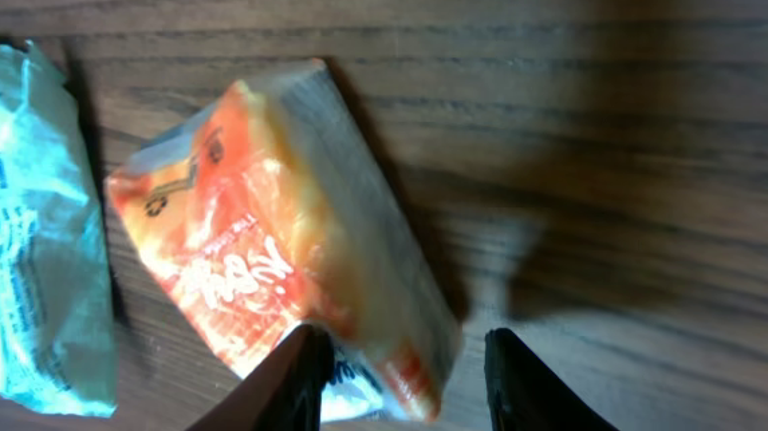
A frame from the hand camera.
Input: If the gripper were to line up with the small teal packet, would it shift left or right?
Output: left
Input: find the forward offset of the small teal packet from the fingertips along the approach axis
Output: approx. 3.2cm
